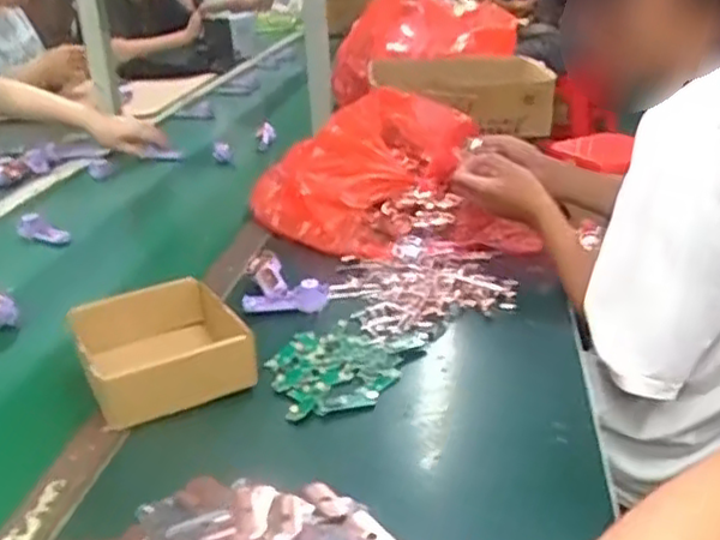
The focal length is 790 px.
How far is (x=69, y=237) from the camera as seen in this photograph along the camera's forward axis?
3.633ft

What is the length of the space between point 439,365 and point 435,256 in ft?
0.74

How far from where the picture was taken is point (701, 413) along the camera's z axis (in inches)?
32.39

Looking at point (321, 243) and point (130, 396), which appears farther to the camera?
point (321, 243)

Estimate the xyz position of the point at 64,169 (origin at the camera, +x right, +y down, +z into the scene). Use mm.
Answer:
(-497, -169, 1352)

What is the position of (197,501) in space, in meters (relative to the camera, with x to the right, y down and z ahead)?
(-0.121, 0.172, 0.594)

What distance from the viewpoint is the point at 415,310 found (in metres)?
0.83

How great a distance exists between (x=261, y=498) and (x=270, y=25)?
2318 mm

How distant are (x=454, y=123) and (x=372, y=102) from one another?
12.2cm

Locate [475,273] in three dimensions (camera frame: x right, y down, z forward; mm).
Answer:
(136, 3, 919)

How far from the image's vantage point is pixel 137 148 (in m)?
1.43

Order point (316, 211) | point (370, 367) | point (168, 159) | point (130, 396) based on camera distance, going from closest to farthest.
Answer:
point (130, 396), point (370, 367), point (316, 211), point (168, 159)

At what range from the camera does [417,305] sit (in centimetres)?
83.1

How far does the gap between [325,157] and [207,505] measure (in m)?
0.64

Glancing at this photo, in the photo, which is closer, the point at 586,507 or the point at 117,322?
the point at 586,507

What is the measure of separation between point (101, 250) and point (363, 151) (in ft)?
1.21

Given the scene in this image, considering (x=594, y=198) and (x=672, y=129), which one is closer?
(x=672, y=129)

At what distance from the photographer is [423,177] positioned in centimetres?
108.5

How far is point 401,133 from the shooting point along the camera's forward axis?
115.0 cm

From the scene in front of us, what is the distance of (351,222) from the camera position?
3.310 feet

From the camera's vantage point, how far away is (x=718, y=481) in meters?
0.39

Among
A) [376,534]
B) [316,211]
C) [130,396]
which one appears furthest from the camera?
[316,211]

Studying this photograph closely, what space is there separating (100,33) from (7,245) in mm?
526
